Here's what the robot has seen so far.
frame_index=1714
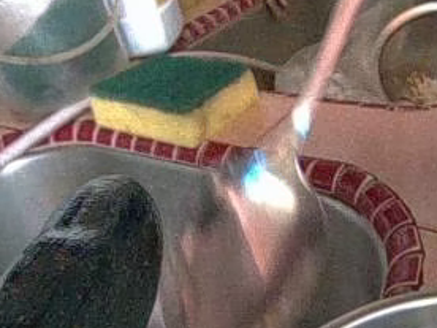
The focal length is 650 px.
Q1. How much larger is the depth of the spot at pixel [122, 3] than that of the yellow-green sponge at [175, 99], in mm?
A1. Roughly 126 mm

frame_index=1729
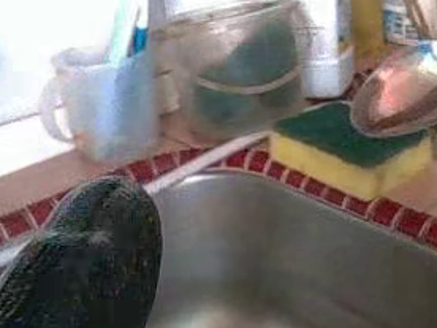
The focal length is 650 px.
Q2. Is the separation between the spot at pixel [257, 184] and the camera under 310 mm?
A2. No

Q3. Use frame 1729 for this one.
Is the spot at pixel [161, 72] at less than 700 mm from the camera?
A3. Yes

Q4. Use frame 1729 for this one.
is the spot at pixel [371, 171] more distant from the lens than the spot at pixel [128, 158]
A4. No

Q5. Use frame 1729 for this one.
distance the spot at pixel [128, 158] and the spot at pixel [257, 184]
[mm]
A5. Roughly 100 mm

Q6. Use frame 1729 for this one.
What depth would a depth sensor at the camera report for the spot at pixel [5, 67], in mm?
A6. Roughly 479 mm

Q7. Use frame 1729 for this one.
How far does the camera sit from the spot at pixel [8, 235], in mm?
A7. Roughly 426 mm

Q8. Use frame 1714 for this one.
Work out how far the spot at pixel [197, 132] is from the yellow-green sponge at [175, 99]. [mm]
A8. Roughly 29 mm

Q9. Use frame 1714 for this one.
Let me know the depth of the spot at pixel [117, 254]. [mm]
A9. Roughly 85 mm

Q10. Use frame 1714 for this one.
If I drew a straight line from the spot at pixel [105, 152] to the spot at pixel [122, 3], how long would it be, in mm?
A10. Roughly 151 mm

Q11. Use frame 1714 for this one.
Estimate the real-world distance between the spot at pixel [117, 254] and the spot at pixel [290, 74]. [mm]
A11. Roughly 537 mm

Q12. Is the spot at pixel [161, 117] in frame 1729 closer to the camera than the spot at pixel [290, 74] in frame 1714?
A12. Yes

